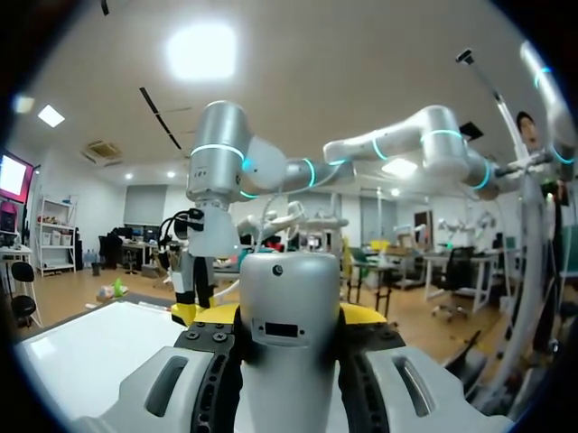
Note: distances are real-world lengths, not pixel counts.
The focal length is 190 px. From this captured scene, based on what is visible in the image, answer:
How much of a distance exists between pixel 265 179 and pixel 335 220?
5.288ft

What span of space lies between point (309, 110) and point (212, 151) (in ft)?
7.803

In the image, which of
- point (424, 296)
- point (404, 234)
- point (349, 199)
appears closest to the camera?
point (424, 296)

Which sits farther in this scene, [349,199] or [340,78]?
[349,199]

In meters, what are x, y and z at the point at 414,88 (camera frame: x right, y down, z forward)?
(1.326, -1.489, 1.400)

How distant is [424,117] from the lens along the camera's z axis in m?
0.344

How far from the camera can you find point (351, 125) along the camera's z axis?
7.984 ft

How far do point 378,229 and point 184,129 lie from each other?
15.396 ft

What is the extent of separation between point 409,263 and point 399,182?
2.043 meters

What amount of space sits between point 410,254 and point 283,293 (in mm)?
4248

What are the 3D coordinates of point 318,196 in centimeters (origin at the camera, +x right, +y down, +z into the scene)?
(62.1, -69.2, 479.2)

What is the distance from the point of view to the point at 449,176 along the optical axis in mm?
352

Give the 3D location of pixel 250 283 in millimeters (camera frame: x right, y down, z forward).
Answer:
(-19, 26, 78)

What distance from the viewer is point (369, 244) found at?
449.8cm

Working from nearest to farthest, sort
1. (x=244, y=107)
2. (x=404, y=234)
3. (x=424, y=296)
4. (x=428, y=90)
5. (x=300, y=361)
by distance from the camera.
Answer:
(x=300, y=361), (x=428, y=90), (x=244, y=107), (x=424, y=296), (x=404, y=234)

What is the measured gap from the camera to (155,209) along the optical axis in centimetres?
415.0

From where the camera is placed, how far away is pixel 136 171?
11.704 feet

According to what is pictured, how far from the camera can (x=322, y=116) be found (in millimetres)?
2306

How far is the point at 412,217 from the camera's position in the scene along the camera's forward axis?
15.171 feet

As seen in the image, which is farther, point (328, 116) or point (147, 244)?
point (147, 244)

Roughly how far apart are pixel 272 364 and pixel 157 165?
4.824 m

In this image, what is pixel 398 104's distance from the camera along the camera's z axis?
1.752m

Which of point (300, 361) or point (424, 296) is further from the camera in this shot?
point (424, 296)
